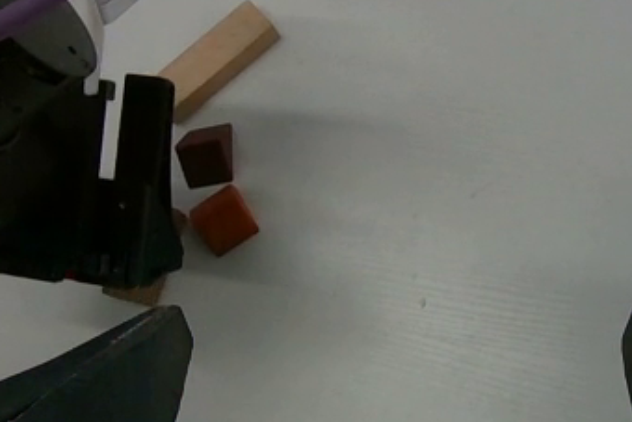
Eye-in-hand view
The gripper backs away from the dark brown cube located at [207, 149] by moving to the right.
Seen from the camera, the offset of the dark brown cube located at [207, 149] from the orange block located at [223, 220] is 1.3cm to the left, 4.2cm up and 1.1cm forward.
